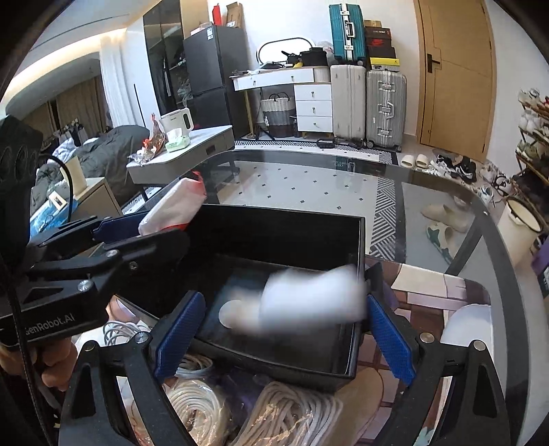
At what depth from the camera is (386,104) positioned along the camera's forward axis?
1328mm

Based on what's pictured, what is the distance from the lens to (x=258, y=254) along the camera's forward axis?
0.208m

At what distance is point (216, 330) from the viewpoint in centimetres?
16.6

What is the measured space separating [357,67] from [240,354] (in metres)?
1.947

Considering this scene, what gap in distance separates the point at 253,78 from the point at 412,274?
2.163m

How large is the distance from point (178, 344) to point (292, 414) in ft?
0.277

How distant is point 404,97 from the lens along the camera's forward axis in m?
1.223

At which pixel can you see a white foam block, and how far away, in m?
(312,298), 0.101 m

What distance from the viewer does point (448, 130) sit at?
1522mm

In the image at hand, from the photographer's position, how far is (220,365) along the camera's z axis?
0.137 meters

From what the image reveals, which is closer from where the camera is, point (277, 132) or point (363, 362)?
point (363, 362)

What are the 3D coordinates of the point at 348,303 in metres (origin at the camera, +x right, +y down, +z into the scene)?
(0.031, 0.032, 0.097)

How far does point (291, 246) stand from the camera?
0.189m

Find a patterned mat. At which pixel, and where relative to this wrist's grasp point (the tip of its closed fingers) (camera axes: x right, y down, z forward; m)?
(432,285), offset (0.157, 0.014, 0.051)

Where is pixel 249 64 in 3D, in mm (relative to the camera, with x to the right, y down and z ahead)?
(-408, -2016, 1806)

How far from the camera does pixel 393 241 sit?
242 mm

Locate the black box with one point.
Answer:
(292,233)

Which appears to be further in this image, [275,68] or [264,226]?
[275,68]

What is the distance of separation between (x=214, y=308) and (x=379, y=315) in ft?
0.484

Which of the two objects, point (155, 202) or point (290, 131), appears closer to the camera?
point (155, 202)
